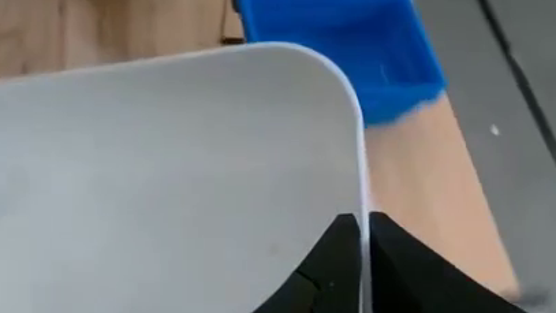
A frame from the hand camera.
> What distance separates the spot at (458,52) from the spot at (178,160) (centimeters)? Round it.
205cm
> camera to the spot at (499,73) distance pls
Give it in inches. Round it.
78in
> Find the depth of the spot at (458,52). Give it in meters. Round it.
1.97m
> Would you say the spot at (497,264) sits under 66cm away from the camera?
yes
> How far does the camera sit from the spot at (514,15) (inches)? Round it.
87in
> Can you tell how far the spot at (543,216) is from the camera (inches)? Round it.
64in
